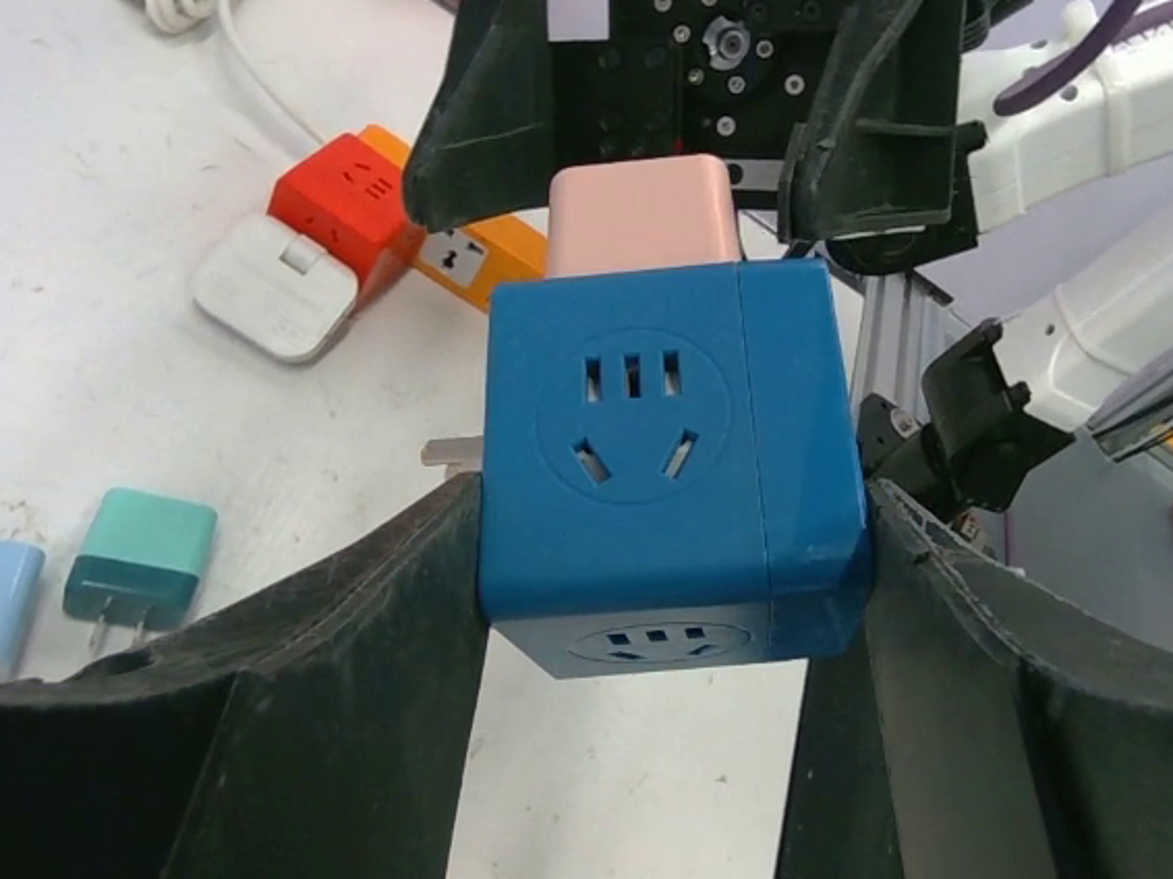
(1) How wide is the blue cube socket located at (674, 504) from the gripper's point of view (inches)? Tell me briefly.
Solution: 2.2 inches or so.
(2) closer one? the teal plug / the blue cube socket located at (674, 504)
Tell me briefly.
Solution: I'd say the blue cube socket.
